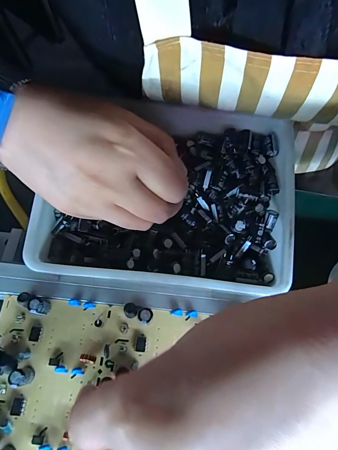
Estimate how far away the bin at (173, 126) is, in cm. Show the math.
Endpoints: (33, 200), (295, 200)
Physical size ≈ 21.6 cm
Size in the image = 295 - 33 = 262 px
Focal length ≈ 300 px
Depth = focal length * physical size / size in the image = 300 * 21.6 / 262 = 24.7 cm
